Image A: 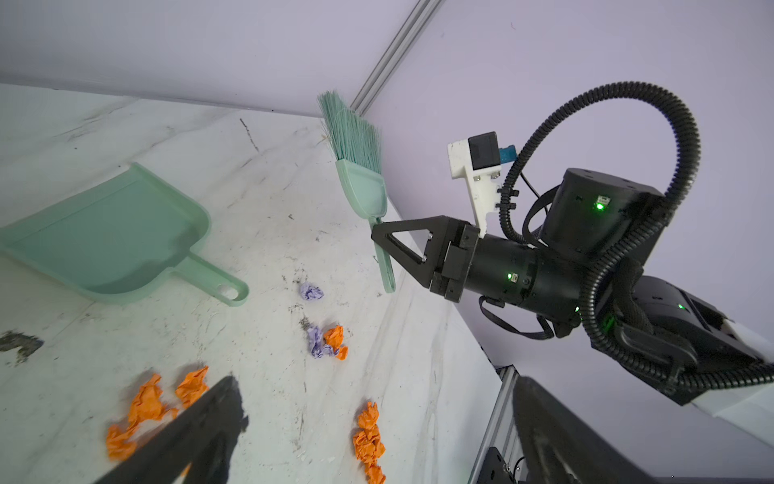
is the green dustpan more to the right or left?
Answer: Left
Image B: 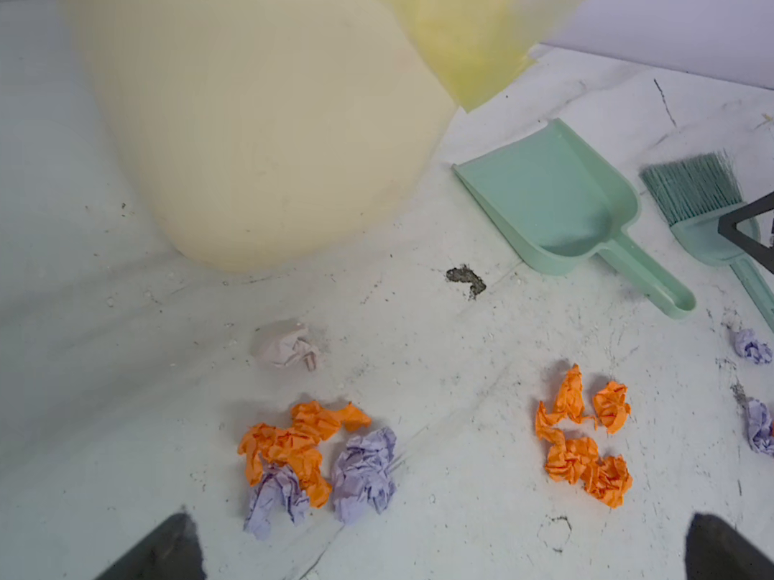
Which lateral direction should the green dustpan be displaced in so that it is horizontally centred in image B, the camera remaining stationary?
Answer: Left
